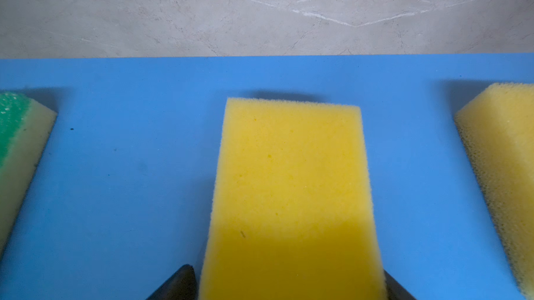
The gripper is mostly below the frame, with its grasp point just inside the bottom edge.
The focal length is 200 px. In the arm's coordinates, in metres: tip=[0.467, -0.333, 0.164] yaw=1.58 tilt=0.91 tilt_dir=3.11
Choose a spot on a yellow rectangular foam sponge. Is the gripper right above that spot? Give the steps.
Yellow rectangular foam sponge: pixel (292, 287)
Where the gripper would land: (277, 278)
Offset right in the picture: about 0.005 m
Offset up in the picture: about -0.001 m
Picture right, in the arm's axes = (cos(yaw), sin(yaw)) = (cos(1.58), sin(1.58)) = (-0.009, 1.000)
Picture up, in the arm's axes = (-sin(yaw), cos(yaw)) = (-1.000, -0.009)
Move = offset right * picture right + offset up * picture up = 0.005 * (-0.009, 1.000) + (-0.001) * (-1.000, -0.009) = (0.001, 0.005) m
Target = tip + move = (0.467, -0.333) + (0.001, 0.005) = (0.468, -0.328) m
Distance to move = sqrt(0.001^2 + 0.005^2) = 0.005 m
Lined up (within 0.02 m)? 0.005 < 0.02, so yes
